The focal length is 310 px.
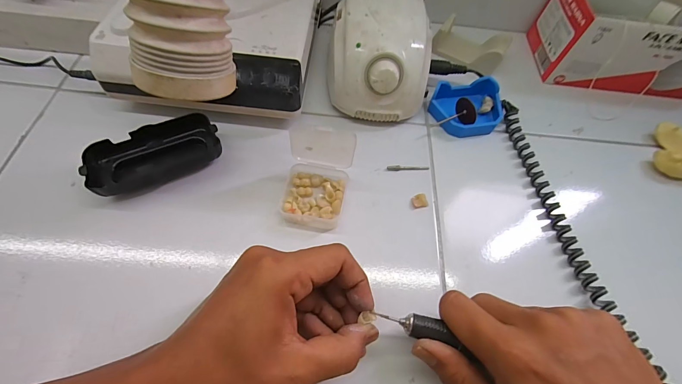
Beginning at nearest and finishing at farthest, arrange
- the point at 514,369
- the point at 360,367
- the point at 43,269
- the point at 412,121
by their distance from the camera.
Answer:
the point at 514,369 → the point at 360,367 → the point at 43,269 → the point at 412,121

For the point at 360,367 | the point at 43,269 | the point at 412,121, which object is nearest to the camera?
the point at 360,367

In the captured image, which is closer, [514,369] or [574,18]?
[514,369]

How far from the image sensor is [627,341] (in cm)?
19.0

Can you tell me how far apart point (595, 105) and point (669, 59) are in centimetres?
8.8

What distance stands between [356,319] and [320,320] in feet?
0.09

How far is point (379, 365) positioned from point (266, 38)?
299 mm

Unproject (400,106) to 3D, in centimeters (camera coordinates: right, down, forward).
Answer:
(6.2, -8.8, 32.6)

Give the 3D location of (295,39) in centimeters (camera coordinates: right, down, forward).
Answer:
(-4.3, -14.6, 30.2)

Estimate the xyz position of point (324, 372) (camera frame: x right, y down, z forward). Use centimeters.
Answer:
(-1.0, 10.7, 18.6)

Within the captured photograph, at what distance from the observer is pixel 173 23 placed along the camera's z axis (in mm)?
172

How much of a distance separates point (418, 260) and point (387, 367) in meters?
0.09

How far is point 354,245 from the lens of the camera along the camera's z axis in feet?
0.91

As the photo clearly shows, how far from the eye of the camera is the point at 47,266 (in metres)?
0.26

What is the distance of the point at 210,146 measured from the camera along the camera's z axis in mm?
305

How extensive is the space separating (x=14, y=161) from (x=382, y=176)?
354 mm

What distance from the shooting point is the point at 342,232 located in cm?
28.2

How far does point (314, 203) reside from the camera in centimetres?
28.5

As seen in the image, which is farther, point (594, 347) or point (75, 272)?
point (75, 272)

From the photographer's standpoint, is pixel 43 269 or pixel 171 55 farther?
pixel 43 269

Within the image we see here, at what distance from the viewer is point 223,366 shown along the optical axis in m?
0.17

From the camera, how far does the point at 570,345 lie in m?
0.18

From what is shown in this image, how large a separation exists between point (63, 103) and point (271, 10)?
0.810 ft
